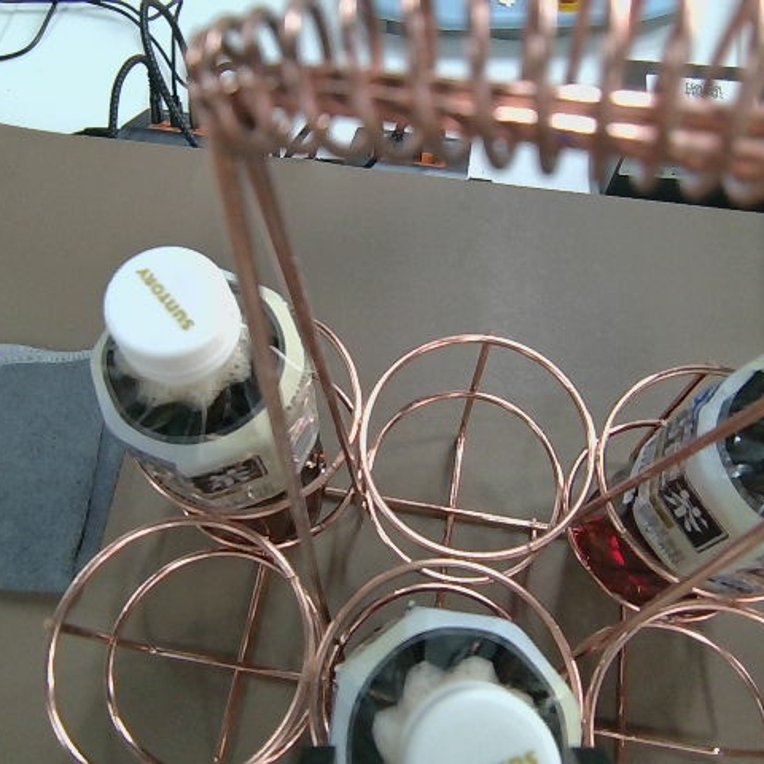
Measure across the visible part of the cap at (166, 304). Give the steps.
Physical size ≈ 3.5 cm
Opposite edges: (141, 253), (203, 377)
Apparent size = √((203 − 141)² + (377 − 253)²) = 139 px
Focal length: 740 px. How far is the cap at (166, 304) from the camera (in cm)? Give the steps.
Distance from the camera = focal length × physical size / apparent size = 740 × 3.5 / 139 = 18.6 cm
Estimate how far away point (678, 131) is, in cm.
6.7
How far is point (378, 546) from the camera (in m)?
0.363
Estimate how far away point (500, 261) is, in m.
0.432
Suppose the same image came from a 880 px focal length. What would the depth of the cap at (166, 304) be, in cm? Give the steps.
Distance from the camera = focal length × physical size / apparent size = 880 × 3.5 / 139 = 22.2 cm
